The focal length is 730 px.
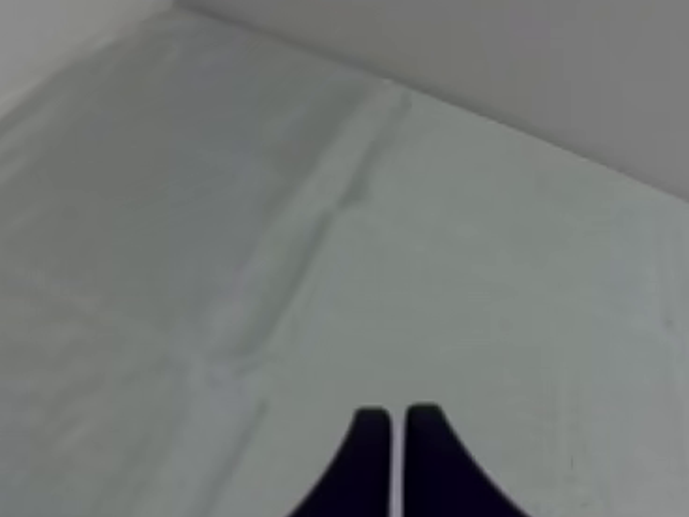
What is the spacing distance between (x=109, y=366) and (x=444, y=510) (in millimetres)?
296

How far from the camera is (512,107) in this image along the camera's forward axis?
651 mm

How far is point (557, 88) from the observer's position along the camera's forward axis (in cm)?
63.4

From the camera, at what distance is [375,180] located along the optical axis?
529mm

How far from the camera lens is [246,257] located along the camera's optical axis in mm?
433

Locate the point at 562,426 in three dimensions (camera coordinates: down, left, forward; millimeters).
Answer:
(95, -122, 388)

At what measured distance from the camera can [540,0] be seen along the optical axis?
59.9cm

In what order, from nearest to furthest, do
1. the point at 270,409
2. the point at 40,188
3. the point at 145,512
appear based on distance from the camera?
1. the point at 145,512
2. the point at 270,409
3. the point at 40,188

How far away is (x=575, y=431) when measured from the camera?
0.39 m

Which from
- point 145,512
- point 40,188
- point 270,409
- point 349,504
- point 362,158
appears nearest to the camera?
point 349,504

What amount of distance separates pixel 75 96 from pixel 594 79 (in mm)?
448

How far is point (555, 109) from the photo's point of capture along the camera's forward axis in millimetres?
643

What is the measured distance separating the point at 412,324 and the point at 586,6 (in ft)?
1.18

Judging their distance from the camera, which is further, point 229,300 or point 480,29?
point 480,29

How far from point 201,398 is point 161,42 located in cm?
39.4

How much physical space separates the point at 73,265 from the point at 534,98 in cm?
44.0

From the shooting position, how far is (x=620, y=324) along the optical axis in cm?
47.2

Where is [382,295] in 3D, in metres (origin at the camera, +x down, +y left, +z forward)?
(0.022, -0.023, 0.436)

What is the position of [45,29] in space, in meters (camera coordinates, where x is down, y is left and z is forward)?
(-0.179, 0.235, 0.513)

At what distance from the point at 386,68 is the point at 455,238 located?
234 millimetres

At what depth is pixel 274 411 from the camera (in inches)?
13.79

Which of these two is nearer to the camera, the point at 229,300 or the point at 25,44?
the point at 229,300

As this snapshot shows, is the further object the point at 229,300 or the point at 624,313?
the point at 624,313
